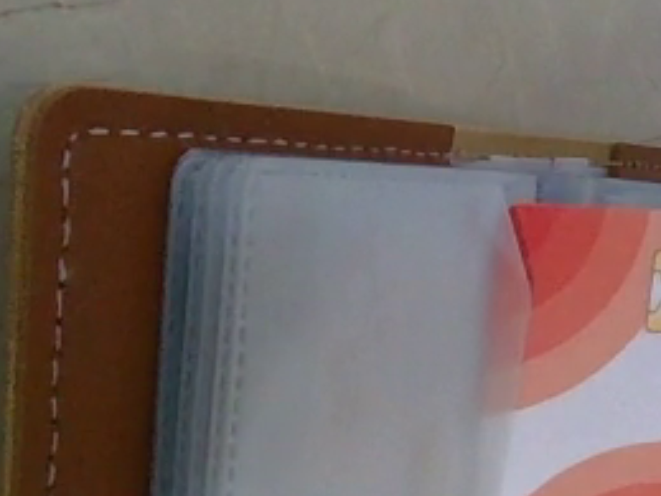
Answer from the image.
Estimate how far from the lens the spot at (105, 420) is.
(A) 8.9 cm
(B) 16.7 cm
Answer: A
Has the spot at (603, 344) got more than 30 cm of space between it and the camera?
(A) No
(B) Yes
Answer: A
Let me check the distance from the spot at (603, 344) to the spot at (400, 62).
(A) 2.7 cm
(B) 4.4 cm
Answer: B
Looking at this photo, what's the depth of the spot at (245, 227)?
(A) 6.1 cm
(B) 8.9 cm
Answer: B
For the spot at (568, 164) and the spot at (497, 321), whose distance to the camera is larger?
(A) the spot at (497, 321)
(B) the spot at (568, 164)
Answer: B
